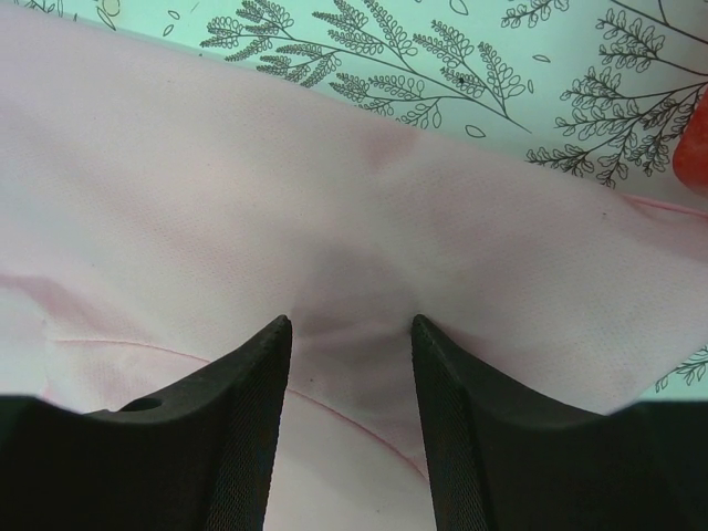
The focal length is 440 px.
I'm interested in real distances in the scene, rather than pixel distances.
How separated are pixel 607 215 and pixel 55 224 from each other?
201mm

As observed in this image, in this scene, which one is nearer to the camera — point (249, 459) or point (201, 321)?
point (249, 459)

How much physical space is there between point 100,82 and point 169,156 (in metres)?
0.04

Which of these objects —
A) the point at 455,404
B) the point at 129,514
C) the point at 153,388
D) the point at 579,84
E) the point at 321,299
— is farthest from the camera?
the point at 153,388

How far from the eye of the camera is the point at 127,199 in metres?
0.17

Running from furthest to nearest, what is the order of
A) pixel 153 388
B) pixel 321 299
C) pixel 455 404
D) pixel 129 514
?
1. pixel 153 388
2. pixel 321 299
3. pixel 455 404
4. pixel 129 514

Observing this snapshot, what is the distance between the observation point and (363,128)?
14.0cm

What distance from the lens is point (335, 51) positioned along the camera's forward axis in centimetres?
14.0

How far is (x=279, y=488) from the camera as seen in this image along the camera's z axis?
0.583 ft

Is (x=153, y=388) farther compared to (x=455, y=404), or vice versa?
(x=153, y=388)

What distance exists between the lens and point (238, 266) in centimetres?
16.0

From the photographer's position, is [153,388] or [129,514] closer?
[129,514]

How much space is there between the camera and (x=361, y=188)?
142mm

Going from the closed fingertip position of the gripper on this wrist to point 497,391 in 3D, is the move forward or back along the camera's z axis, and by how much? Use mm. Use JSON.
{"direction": "back", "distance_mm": 66}

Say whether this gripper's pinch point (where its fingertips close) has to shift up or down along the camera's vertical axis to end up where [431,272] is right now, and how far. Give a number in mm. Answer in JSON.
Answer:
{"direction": "up", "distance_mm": 18}

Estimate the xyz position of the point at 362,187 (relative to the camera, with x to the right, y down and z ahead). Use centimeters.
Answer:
(0.3, -2.7, 14.2)

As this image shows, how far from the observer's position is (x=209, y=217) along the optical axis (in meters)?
0.16

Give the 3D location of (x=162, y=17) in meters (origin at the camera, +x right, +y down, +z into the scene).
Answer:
(-0.068, -0.089, 0.151)

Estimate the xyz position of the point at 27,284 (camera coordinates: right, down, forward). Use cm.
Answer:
(-14.1, 0.6, 18.6)

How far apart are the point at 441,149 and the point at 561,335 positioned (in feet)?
0.23

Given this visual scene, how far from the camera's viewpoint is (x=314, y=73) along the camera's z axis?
143 mm

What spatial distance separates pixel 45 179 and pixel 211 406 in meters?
0.15

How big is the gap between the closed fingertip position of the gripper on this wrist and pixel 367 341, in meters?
0.01

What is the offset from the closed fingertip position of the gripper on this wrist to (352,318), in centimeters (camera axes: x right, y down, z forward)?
(0.1, -0.2, 0.4)

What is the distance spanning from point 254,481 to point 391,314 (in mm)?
71

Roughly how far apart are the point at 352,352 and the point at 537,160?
88 millimetres

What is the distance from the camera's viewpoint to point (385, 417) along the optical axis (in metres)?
0.16
